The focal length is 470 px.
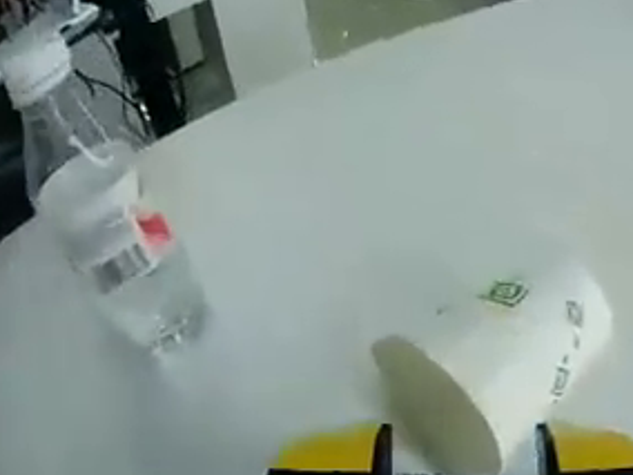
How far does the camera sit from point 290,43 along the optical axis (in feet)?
6.04

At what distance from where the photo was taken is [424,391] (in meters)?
0.15

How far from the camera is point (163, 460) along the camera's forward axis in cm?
21.0

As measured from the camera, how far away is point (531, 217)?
266mm

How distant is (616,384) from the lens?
17.5 centimetres

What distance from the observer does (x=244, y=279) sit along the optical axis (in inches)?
11.32

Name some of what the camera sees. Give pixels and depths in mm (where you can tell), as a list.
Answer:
- clear water bottle [112,237]
- white paper cup [491,364]: 137 mm

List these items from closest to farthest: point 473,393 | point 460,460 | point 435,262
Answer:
1. point 473,393
2. point 460,460
3. point 435,262

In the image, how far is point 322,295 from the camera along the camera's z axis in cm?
26.3

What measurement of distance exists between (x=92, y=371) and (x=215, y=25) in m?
1.70

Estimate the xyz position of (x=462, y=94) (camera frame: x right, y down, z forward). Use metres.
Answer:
(0.127, -0.130, 0.396)

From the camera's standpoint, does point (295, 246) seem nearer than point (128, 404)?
No

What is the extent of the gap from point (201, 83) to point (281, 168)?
201.1 cm

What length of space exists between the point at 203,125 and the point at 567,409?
40.8 cm

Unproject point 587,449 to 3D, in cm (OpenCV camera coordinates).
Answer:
(5.4, 4.6, 8.0)

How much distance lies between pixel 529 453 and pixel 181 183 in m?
0.33

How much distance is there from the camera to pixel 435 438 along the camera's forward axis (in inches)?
6.47

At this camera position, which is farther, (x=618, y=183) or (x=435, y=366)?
(x=618, y=183)
